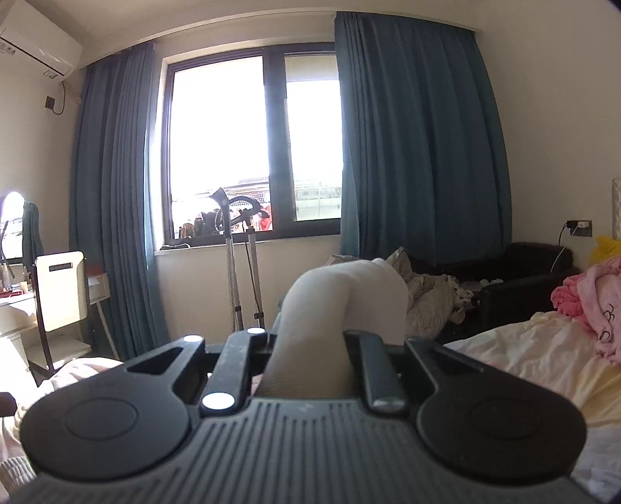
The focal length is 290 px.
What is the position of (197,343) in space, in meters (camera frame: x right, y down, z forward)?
(-0.034, 0.030, 0.084)

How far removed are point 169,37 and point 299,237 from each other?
178.5cm

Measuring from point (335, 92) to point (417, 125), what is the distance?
597 mm

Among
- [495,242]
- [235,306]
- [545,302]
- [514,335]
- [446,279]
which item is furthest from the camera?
[495,242]

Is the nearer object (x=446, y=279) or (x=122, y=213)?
(x=446, y=279)

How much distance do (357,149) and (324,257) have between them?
2.143ft

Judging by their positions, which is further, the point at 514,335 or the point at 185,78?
the point at 185,78

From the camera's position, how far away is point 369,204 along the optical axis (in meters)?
1.562

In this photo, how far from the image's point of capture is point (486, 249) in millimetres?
1631

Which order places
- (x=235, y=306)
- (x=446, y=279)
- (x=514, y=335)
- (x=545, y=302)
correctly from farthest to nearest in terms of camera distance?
(x=235, y=306) > (x=446, y=279) > (x=545, y=302) > (x=514, y=335)

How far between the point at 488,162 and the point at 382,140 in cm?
77.9

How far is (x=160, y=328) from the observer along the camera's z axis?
1607 millimetres

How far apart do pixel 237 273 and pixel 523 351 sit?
1408 mm

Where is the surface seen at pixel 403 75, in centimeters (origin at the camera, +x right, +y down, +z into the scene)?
(62.9, -111.2, 152.1)

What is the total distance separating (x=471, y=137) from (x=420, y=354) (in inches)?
78.52

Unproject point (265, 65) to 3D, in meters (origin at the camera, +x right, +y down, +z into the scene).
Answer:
(-0.269, -1.295, 1.714)

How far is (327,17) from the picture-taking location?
155.1 cm

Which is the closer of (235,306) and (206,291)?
(235,306)

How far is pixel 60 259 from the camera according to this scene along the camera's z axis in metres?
0.956

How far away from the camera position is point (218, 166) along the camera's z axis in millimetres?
1823

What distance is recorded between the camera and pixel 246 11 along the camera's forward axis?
1354mm

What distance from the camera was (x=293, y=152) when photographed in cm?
178.6

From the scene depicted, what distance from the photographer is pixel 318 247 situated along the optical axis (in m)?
1.684
